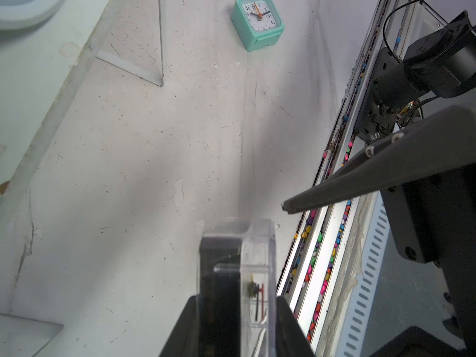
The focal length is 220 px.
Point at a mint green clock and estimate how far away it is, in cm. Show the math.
Pixel: (260, 26)
Edges: (236, 30), (277, 10)
Span in the image = √((277 - 236)² + (30 - 10)²) = 46 px
True span ≈ 7.0 cm
Depth = focal length × true span / span in the image = 220 × 7.0 / 46 = 33.5 cm
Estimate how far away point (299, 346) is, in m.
0.062
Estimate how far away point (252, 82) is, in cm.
33.3
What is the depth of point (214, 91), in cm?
31.1
